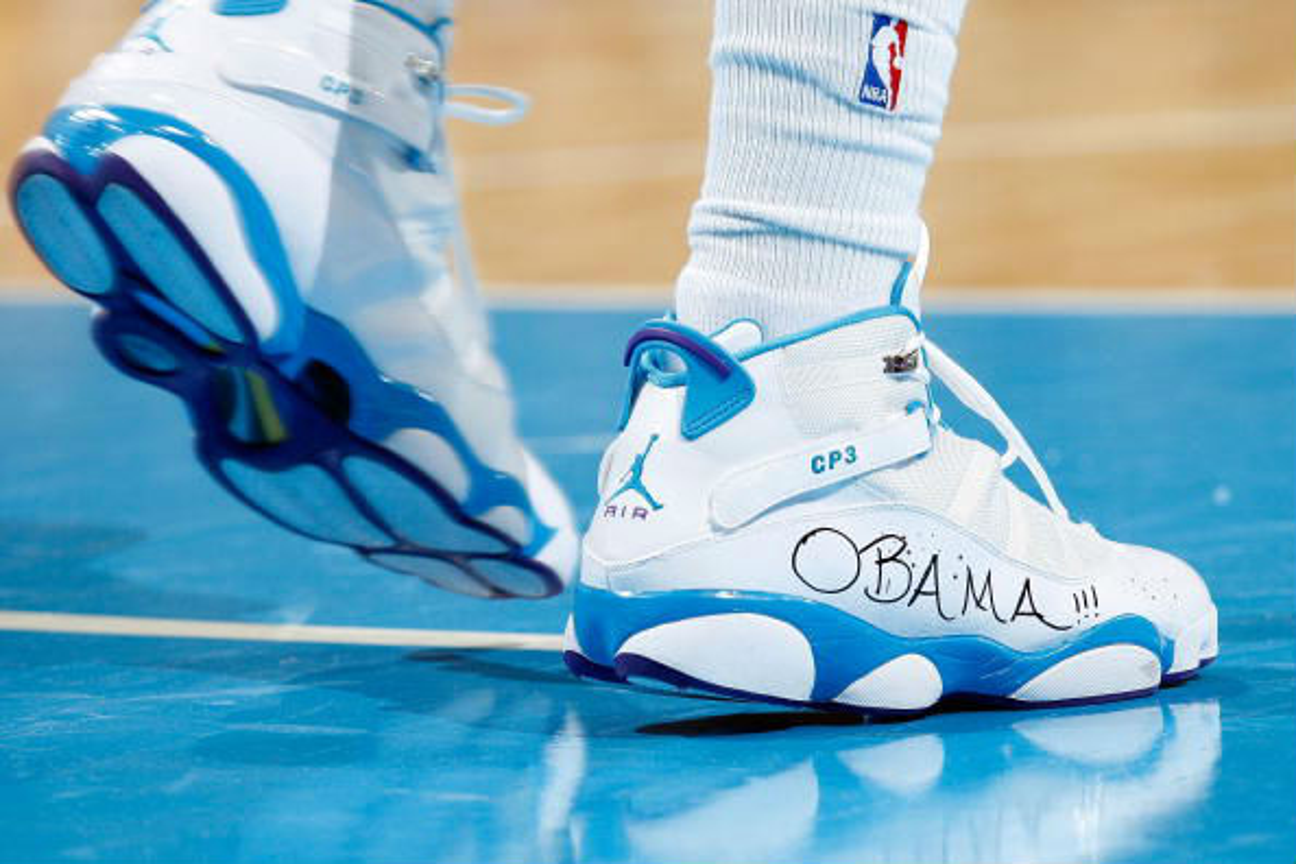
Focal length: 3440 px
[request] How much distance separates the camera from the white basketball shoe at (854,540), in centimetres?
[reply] 165.1 centimetres
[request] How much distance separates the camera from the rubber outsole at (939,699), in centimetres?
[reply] 166.5 centimetres
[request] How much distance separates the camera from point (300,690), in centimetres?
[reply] 173.6 centimetres
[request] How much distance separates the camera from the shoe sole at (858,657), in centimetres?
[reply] 164.1 centimetres
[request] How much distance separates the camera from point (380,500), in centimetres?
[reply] 190.3 centimetres
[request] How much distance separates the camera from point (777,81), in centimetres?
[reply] 165.7 centimetres
